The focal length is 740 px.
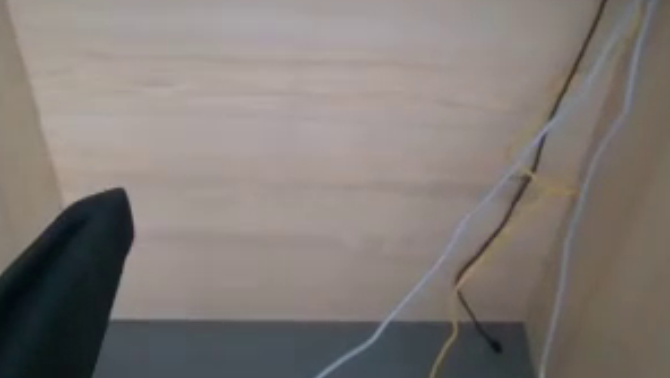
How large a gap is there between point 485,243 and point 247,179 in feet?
1.22

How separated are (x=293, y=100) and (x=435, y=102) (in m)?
0.18

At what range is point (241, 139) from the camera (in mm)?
1032

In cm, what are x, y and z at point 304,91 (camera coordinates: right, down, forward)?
(-3.5, -11.7, 98.3)

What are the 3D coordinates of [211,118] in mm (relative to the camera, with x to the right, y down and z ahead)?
(-155, -85, 1008)

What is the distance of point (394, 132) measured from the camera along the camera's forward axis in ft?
3.36

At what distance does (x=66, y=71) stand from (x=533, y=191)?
25.06 inches

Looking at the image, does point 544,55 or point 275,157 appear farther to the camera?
point 275,157

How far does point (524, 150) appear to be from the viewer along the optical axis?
1048 millimetres

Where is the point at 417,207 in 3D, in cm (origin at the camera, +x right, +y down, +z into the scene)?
(12.3, 3.1, 111.5)

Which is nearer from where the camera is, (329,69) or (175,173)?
(329,69)

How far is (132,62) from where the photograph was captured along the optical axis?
95.3 centimetres

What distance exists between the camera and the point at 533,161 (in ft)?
3.47

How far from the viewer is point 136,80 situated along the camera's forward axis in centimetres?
97.0

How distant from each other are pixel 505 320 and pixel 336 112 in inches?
20.18

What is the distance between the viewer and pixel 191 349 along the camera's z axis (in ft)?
4.03

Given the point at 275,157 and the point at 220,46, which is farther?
the point at 275,157

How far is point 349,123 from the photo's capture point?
1.02 metres

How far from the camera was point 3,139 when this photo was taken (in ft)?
2.91

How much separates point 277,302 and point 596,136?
0.56 meters

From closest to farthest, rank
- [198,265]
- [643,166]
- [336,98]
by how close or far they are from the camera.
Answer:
[643,166] < [336,98] < [198,265]

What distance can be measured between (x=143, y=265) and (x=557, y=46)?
682mm

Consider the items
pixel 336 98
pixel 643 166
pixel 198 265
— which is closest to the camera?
pixel 643 166
